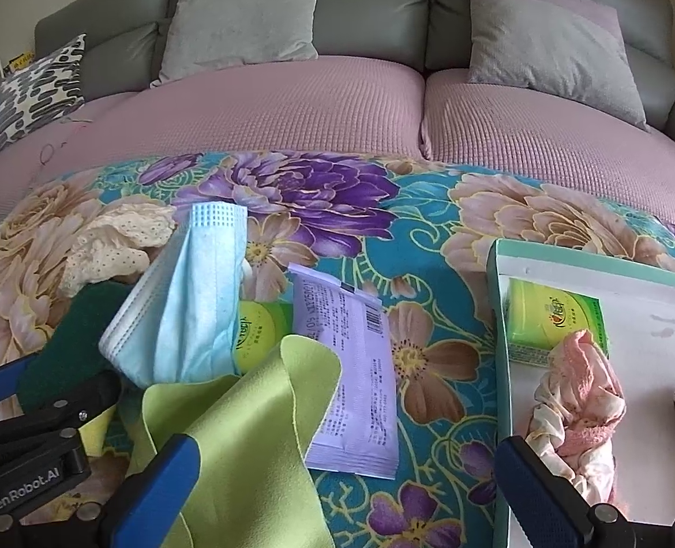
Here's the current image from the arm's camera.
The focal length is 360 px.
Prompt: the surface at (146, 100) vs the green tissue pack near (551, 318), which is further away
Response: surface at (146, 100)

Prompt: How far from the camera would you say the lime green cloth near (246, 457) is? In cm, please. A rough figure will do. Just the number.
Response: 12

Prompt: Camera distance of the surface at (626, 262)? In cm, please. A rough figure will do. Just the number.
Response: 19

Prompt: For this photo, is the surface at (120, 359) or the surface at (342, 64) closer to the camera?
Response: surface at (120, 359)

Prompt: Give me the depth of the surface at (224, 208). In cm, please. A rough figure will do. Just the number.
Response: 15

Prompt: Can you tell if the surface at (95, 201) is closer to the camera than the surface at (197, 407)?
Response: nope

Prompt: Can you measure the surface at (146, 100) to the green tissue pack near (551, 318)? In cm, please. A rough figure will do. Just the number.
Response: 78

